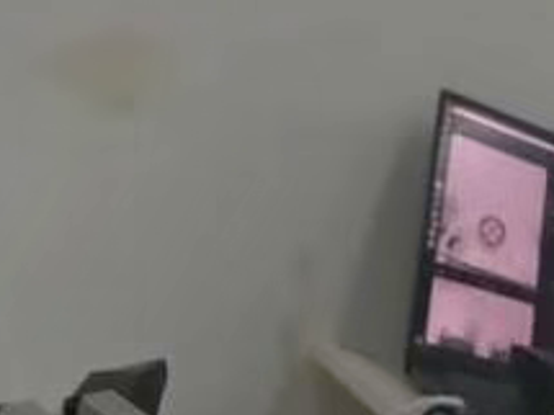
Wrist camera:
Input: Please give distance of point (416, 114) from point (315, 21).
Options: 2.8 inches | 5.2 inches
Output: 5.2 inches
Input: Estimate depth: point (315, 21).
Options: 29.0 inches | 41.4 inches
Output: 29.0 inches
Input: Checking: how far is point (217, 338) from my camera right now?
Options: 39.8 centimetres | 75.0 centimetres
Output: 75.0 centimetres
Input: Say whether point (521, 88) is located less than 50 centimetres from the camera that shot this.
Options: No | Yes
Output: No
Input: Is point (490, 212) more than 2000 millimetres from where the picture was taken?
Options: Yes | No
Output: No
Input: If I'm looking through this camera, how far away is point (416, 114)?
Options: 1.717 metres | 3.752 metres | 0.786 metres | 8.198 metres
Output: 0.786 metres
